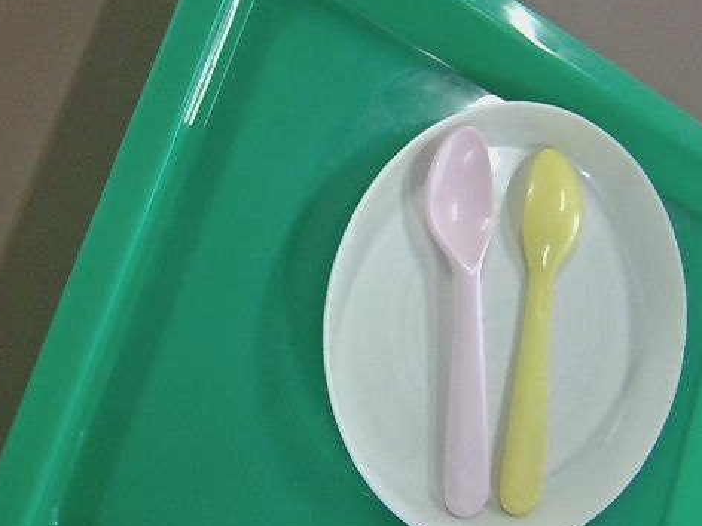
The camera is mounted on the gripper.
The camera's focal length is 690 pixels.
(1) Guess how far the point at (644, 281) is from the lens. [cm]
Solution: Estimated at 33 centimeters.
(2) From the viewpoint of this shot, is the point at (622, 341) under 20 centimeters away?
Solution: Nope.
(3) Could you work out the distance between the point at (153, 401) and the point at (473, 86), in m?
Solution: 0.18 meters or so.
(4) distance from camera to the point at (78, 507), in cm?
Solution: I'd say 23 centimeters.
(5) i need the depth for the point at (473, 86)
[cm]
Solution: 30 centimeters from the camera.
